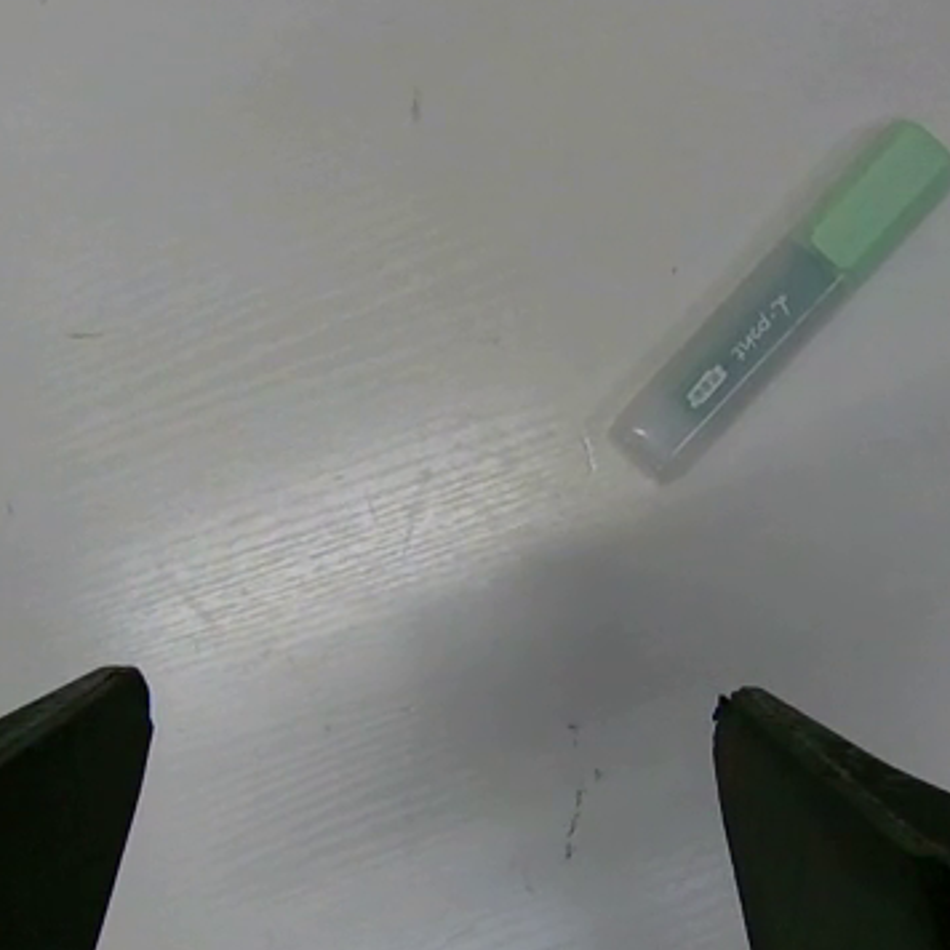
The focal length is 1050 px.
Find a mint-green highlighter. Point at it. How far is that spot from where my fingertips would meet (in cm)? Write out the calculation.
Where the fingertips would meet: pixel (424, 703), depth ≈ 14.9 cm
Mint-green highlighter: pixel (897, 182), depth ≈ 27.8 cm
Forward = object depth - fingertip depth = 27.8 - 14.9 = 12.9 cm
Right of the fingertips ≈ 12.1 cm
Down from the fingertips ≈ -12.4 cm
Distance = √(forward² + right² + down²) = √(12.9² + 12.1² + (-12.4)²) = 21.6 cm
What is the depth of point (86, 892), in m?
0.129
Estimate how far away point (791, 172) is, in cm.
29.2
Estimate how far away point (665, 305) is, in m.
0.295
